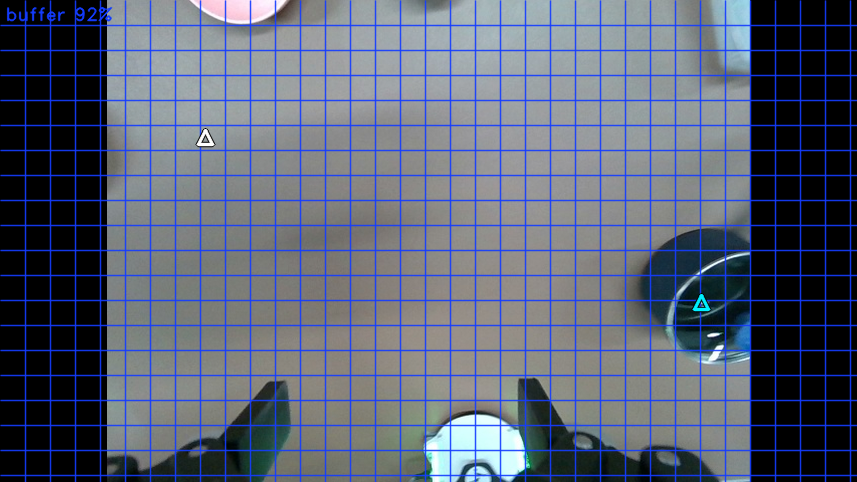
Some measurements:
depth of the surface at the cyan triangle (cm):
52.7
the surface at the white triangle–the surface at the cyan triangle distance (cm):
69.5
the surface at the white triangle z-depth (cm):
49.5
